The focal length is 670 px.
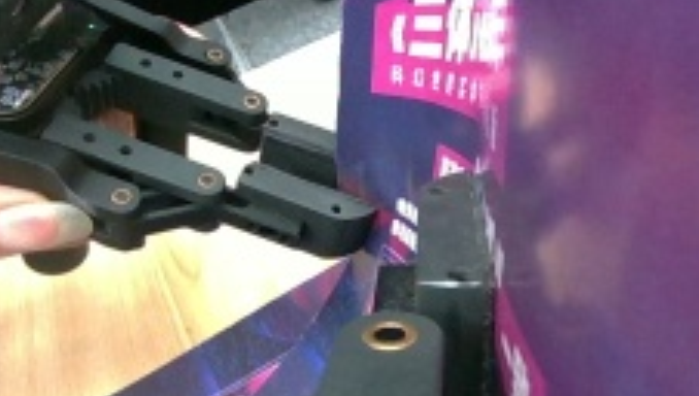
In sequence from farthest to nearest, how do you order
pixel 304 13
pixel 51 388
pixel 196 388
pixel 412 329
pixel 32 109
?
1. pixel 304 13
2. pixel 51 388
3. pixel 196 388
4. pixel 32 109
5. pixel 412 329

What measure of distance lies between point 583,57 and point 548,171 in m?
0.01

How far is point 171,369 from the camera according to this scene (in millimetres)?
268

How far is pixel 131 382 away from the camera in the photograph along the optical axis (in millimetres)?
297

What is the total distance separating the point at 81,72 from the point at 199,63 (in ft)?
0.12

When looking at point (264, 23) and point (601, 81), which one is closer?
point (601, 81)

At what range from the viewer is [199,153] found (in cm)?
38.4

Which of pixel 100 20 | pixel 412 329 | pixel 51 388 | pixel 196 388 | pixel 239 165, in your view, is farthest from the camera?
pixel 239 165

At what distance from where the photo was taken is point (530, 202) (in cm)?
7.5

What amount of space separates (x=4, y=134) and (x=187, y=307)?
0.14 meters

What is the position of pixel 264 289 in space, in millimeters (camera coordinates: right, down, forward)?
(-37, 41, 311)

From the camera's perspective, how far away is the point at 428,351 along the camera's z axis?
77mm

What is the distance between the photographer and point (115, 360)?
1.009 ft

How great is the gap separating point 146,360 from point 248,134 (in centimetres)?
13.1

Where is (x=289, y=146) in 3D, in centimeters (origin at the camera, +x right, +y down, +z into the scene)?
(-1.8, -1.6, 21.6)

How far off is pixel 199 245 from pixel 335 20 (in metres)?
1.30

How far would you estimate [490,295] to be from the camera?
0.09 m

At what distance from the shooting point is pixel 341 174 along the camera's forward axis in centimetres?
21.4

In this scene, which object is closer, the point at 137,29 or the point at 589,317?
the point at 589,317

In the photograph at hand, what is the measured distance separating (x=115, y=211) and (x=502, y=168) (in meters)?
0.13

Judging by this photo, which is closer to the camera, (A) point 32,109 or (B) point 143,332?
(A) point 32,109

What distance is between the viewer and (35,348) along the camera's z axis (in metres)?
0.33

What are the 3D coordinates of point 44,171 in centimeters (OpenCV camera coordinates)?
(-7.8, -0.7, 18.7)
